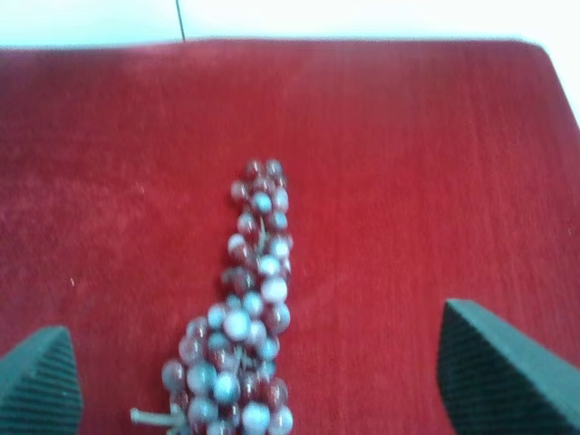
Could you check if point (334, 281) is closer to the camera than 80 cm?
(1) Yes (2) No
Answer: 1
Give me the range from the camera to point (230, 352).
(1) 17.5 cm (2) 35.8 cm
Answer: 2
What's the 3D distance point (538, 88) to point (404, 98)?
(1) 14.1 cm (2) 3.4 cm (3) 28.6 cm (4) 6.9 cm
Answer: 1
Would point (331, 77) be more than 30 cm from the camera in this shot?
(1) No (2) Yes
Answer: 2
